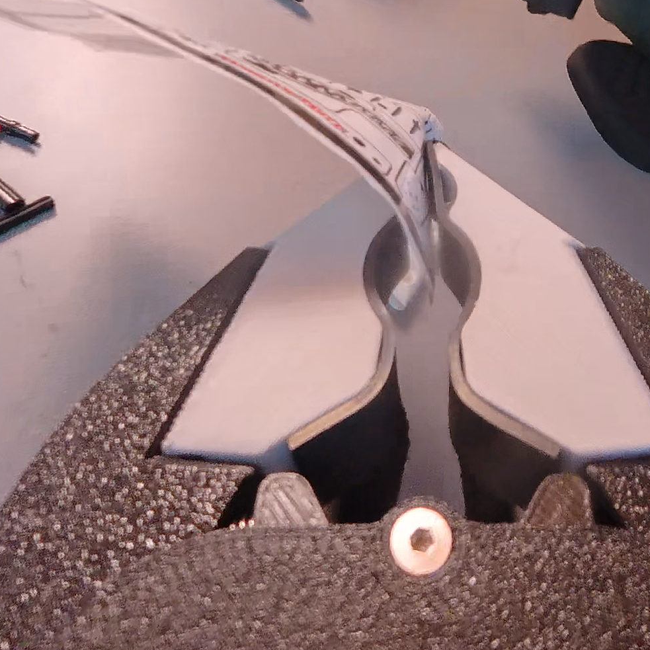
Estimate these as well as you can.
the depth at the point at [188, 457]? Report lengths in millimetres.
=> ~74 mm.
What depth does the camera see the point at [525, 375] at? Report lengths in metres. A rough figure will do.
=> ~0.07 m.
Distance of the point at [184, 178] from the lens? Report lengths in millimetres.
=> ~224 mm.
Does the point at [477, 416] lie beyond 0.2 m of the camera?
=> No.
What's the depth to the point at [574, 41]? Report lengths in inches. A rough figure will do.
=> ~14 in.
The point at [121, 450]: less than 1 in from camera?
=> No.
